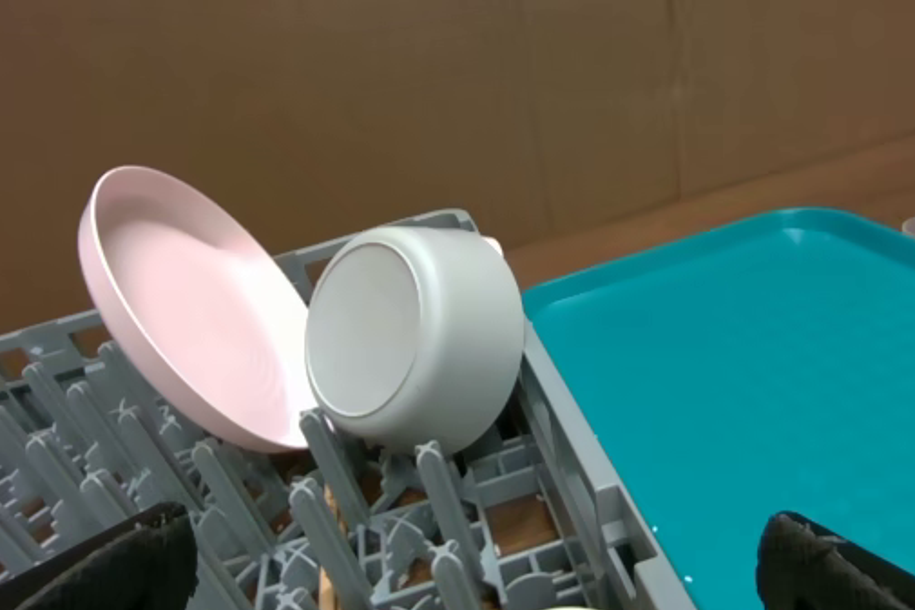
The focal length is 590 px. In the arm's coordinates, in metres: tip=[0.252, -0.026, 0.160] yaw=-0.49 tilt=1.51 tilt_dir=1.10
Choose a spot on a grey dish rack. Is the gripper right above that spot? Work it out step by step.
Grey dish rack: pixel (40, 453)
Going straight down, the gripper lands: below the picture
Gap right in the picture ≈ -0.260 m
Gap up in the picture ≈ 0.172 m
Picture right, in the arm's axes = (cos(yaw), sin(yaw)) = (cos(-0.49), sin(-0.49)) = (0.882, -0.471)
Picture up, in the arm's axes = (-sin(yaw), cos(yaw)) = (0.471, 0.882)
Move = gap right · picture right + gap up · picture up = -0.260 · (0.882, -0.471) + 0.172 · (0.471, 0.882) = (-0.148, 0.274) m
New position = tip + move = (0.252, -0.026) + (-0.148, 0.274) = (0.104, 0.248) m
Length of the move = √((-0.148)² + 0.274²) = 0.311 m
Lined up (within 0.02 m)? 0.311 ≥ 0.02, so no
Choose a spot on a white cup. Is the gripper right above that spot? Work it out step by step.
White cup: pixel (415, 326)
Going straight down, the gripper lands: below the picture
Gap right in the picture ≈ -0.035 m
Gap up in the picture ≈ 0.147 m
Picture right, in the arm's axes = (cos(yaw), sin(yaw)) = (cos(-0.49), sin(-0.49)) = (0.882, -0.471)
Picture up, in the arm's axes = (-sin(yaw), cos(yaw)) = (0.471, 0.882)
Move = gap right · picture right + gap up · picture up = -0.035 · (0.882, -0.471) + 0.147 · (0.471, 0.882) = (0.038, 0.146) m
New position = tip + move = (0.252, -0.026) + (0.038, 0.146) = (0.290, 0.120) m
Length of the move = √(0.038² + 0.146²) = 0.151 m
Lined up (within 0.02 m)? 0.151 ≥ 0.02, so no
